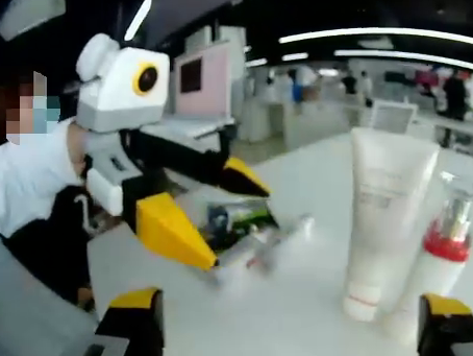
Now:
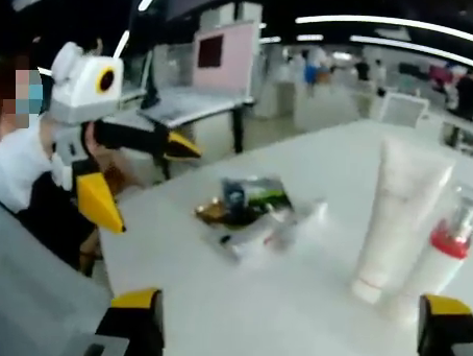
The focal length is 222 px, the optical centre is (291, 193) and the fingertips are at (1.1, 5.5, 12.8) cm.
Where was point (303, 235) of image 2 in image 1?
[289, 254]
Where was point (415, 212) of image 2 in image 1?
[401, 213]
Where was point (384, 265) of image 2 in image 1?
[375, 277]
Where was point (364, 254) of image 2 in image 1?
[351, 267]
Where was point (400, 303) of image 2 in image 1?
[398, 319]
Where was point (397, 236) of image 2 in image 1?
[385, 243]
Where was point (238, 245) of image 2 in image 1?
[219, 270]
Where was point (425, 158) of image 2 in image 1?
[405, 148]
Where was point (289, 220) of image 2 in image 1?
[272, 240]
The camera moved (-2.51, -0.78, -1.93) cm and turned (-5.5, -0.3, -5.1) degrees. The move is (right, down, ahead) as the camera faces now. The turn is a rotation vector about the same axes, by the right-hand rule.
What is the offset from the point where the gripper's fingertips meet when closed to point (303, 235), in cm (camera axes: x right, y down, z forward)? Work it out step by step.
Match in image 1: (289, 254)
Lens distortion: small
With the camera's turn undone = (289, 254) rotated by (5.5, 0.3, 5.1) degrees = (286, 231)
Shift in x = 286 - 303 = -17 px
Pixels from centre = 286 - 291 = -5 px
Depth = (focal length × move right - pixels from centre × move ahead) / shift = (222 × (-2.51) - (-5) × (-1.93)) / (-17) = (-557.22 - 9.65) / (-17) = -566.87 / (-17) = 33.3 cm
Right of the camera ≈ 1.9 cm
Down from the camera ≈ 6.5 cm
Offset = (right, down, depth) - fingertips = (1.9, 6.5, 33.3) - (1.1, 5.5, 12.8) = (0.8, 1.0, 20.5) cm
Between the fingers? no
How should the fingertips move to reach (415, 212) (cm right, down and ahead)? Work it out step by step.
Match in image 1: (401, 213)
Lens distortion: too large to triangulate
Depth ≈ 16.0 cm
Right of the camera ≈ 10.1 cm
Down from the camera ≈ 1.6 cm
Offset = (right, down, depth) - fingertips = (10.1, 1.6, 16.0) - (1.1, 5.5, 12.8) = (9.0, -3.9, 3.2) cm
Between the fingers? no
